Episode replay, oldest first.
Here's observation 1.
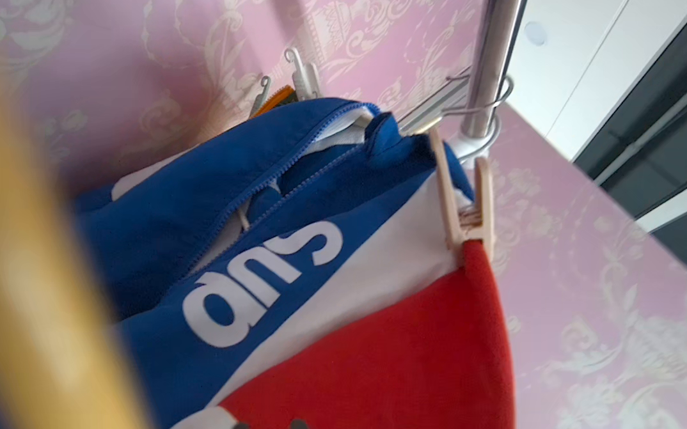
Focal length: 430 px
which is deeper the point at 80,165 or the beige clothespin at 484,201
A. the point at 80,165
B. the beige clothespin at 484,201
A
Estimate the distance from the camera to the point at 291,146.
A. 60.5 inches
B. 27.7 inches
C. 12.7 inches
C
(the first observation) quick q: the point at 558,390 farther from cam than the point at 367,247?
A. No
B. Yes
B
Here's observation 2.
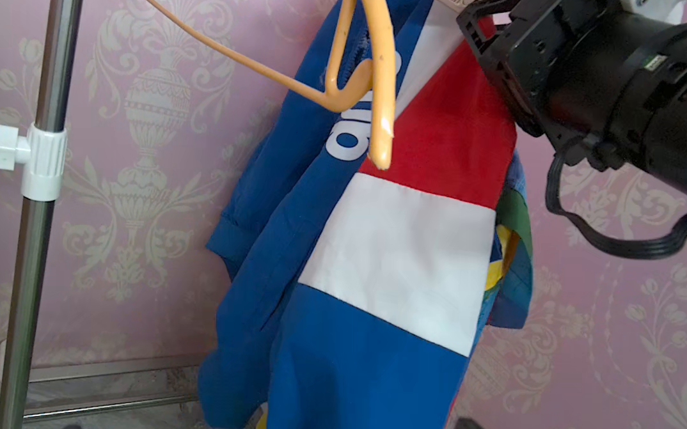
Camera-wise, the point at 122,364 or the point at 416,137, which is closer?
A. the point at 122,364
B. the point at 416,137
B
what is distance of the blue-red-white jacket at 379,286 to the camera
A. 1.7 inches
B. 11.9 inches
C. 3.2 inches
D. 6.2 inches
B
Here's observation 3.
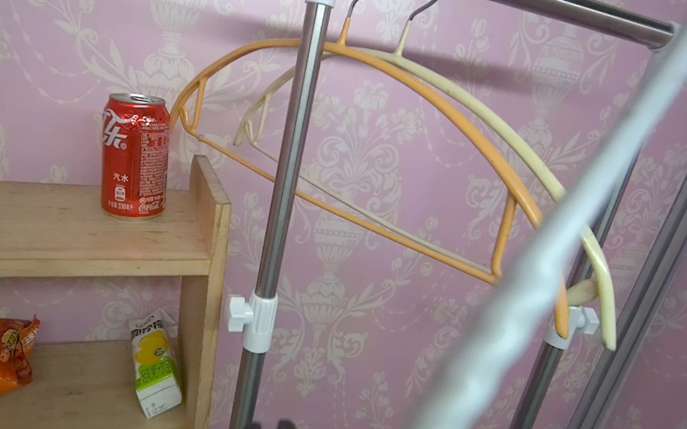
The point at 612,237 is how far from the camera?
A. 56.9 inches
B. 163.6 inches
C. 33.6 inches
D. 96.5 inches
C
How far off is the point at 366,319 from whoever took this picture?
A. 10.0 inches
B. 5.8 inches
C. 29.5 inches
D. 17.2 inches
C
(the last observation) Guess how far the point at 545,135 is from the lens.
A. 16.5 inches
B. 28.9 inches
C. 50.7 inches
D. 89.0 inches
B
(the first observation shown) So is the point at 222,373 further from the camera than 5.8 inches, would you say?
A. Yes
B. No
A
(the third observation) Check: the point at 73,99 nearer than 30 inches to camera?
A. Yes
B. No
A
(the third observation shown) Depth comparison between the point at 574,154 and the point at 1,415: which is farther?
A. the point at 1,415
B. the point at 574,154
B
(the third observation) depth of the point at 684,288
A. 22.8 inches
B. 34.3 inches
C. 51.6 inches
B
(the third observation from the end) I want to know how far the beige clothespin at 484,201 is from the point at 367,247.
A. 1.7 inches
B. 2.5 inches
B
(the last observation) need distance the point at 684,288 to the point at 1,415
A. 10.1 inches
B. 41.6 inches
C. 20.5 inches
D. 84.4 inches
B
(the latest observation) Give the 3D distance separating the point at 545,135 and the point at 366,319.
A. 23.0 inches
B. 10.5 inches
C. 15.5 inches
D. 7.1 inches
C
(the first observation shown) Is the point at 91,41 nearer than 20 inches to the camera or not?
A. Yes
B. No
A
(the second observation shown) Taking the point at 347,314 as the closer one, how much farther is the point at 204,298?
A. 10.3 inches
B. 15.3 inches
B
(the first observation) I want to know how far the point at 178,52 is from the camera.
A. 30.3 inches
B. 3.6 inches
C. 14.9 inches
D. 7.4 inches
C
